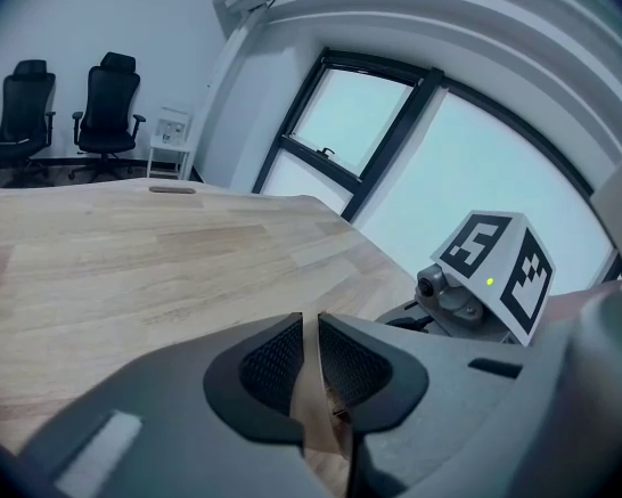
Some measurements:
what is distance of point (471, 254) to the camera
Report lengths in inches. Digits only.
4.1
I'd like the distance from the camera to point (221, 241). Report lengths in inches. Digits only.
12.3
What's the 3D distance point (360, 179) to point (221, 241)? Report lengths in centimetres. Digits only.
95.7
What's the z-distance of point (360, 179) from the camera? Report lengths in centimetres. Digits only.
101.3
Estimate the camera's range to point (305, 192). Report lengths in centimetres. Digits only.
131.2
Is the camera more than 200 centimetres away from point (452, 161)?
no
